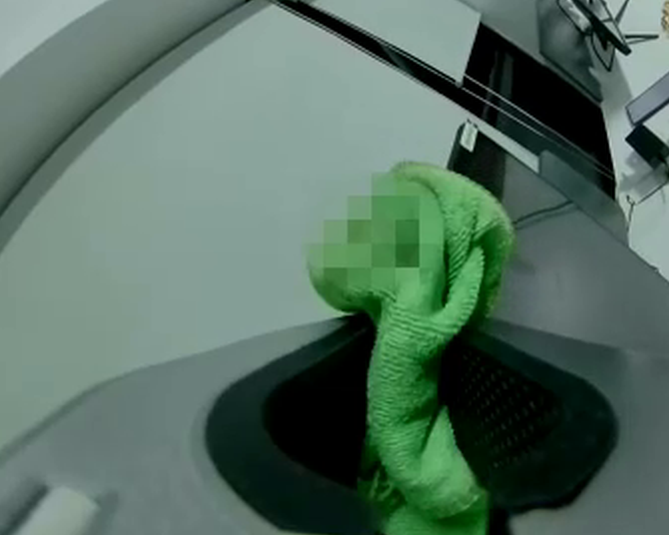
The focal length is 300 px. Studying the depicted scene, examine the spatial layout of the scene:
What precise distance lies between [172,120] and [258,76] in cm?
19.8

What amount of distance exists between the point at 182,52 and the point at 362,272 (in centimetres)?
69.8

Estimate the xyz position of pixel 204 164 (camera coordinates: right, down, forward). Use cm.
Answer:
(-22.3, -15.9, 48.3)

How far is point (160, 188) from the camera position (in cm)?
46.1

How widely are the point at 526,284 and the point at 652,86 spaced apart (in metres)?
0.74

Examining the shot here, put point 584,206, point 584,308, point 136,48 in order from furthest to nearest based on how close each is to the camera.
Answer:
point 136,48
point 584,206
point 584,308

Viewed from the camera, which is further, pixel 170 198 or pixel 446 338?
pixel 170 198

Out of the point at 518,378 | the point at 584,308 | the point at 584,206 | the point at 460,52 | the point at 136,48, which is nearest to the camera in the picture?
the point at 518,378

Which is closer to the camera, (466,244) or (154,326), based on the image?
(466,244)

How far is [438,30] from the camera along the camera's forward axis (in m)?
0.80

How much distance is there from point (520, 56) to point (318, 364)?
5.448 feet

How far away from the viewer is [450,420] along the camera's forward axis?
105 millimetres

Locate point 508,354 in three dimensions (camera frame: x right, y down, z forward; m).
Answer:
(0.042, 0.024, 0.070)

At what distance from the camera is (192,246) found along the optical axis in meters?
0.45

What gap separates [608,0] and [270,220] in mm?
1348

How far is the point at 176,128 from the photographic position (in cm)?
48.6

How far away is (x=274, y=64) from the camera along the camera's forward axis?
56.4cm

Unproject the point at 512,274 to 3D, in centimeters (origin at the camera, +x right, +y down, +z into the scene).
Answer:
(9.6, 0.9, 15.1)

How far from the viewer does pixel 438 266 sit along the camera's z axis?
0.311ft

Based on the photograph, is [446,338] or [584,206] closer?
[446,338]

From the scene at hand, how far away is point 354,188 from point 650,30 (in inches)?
36.53

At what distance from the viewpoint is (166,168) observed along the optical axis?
47.0 centimetres

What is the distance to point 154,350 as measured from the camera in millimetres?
415
